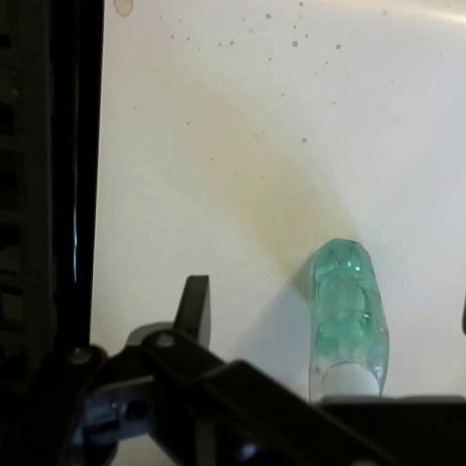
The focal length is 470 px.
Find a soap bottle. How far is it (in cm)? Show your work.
Pixel: (349, 310)
Edge pixels: (309, 321), (386, 319)
Size in the image = sqrt((386 - 309)^2 + (321 - 319)^2) = 77 px
Physical size ≈ 4.3 cm
Depth = focal length * physical size / size in the image = 470 * 4.3 / 77 = 26.2 cm
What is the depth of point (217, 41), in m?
0.29
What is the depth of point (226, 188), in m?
0.33
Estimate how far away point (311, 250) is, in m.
0.34
